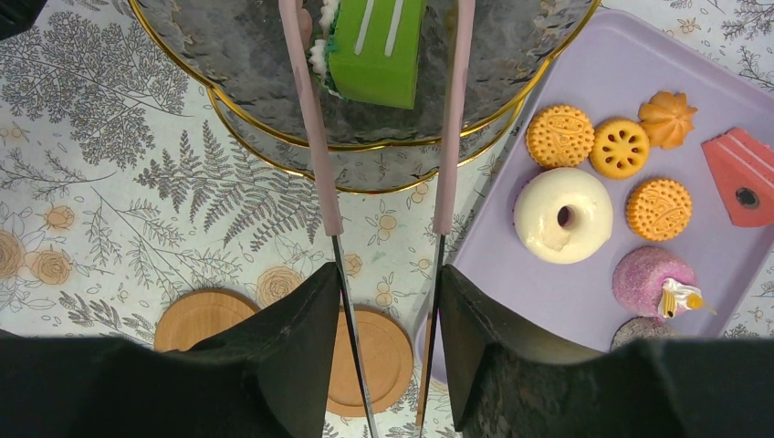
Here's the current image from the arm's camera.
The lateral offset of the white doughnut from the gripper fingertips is 12.0 cm to the right.
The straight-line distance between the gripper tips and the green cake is 7.8 cm.
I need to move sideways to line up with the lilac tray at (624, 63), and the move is 17.7 cm to the right.
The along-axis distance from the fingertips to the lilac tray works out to 20.1 cm.
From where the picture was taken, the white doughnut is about 27.2 cm away.
